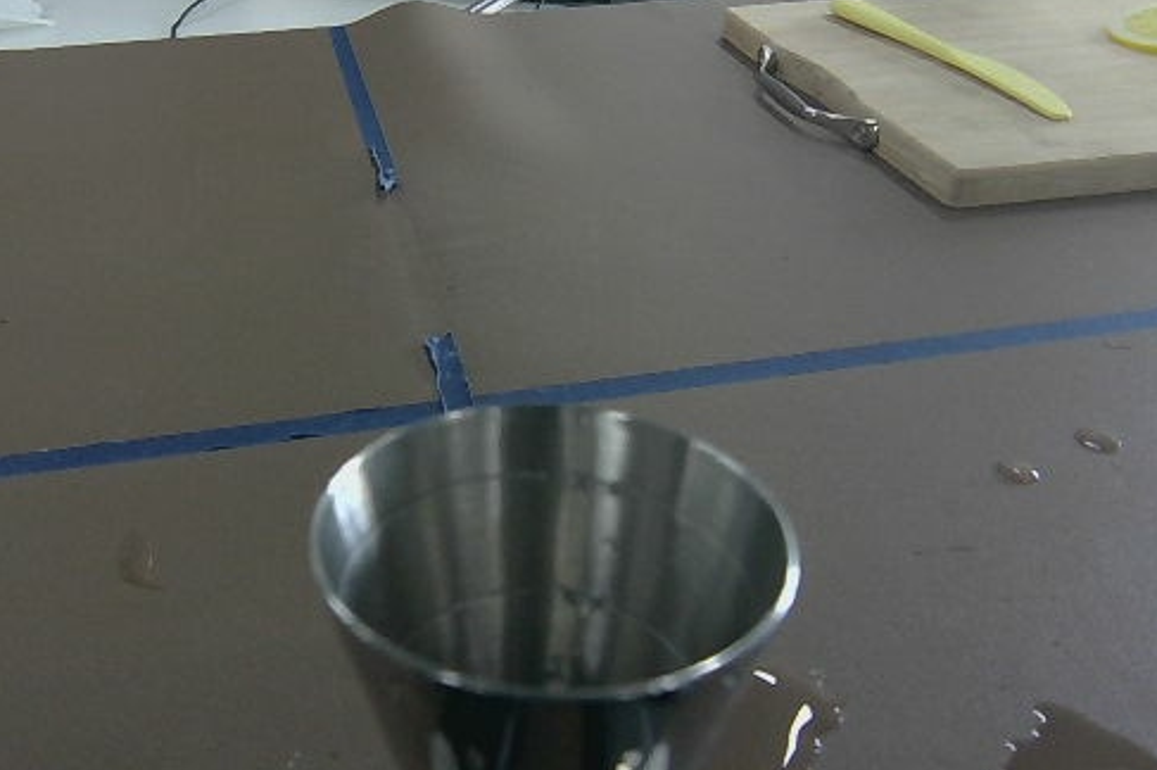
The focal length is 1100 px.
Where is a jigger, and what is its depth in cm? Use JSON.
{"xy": [559, 583], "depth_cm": 20.4}
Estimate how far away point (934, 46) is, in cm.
54.1
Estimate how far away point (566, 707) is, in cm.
14.7
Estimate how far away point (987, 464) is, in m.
0.300
